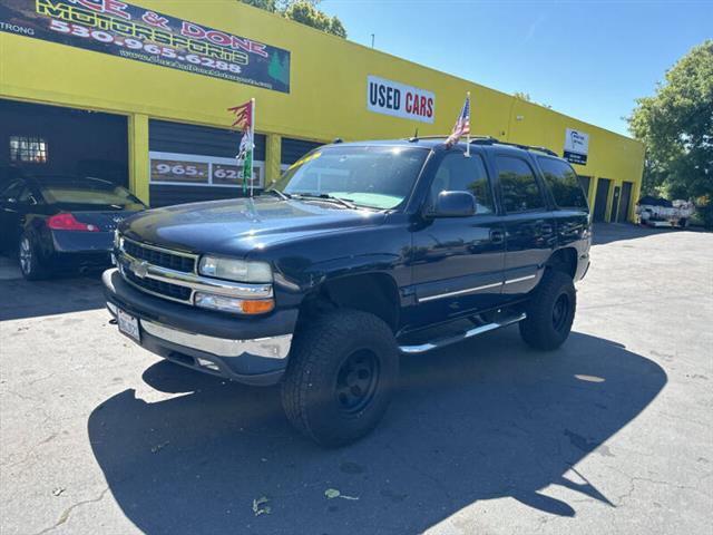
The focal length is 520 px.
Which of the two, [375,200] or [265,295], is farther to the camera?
[375,200]

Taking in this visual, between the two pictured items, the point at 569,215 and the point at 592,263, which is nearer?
the point at 569,215

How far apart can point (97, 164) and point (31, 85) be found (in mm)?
4752

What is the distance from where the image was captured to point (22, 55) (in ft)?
27.2

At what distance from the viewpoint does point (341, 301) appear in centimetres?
358

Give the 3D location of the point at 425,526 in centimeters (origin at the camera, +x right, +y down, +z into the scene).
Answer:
(34, 128, 256)

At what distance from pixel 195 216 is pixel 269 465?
164 centimetres

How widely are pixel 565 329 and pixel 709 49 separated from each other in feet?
136

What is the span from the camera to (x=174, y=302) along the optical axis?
3.08 m

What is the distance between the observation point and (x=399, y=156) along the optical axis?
407cm

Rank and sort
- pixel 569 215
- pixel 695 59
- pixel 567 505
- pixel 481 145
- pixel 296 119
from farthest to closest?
pixel 695 59 → pixel 296 119 → pixel 569 215 → pixel 481 145 → pixel 567 505

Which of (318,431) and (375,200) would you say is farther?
(375,200)

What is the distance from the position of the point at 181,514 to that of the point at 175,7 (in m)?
9.92

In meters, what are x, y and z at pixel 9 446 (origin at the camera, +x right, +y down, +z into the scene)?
(-2.04, 1.05, 3.06)

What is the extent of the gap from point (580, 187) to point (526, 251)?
1.83 m

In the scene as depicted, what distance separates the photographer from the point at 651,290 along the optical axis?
32.6 feet

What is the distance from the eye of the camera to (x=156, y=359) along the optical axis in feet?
14.8

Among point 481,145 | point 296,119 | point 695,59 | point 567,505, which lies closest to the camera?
point 567,505

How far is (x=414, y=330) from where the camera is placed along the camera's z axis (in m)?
3.87

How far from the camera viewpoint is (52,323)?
5.37 m

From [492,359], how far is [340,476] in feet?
8.74

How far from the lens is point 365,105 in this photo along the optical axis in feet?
47.5

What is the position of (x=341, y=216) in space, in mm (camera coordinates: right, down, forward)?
(-99, -333, 3406)
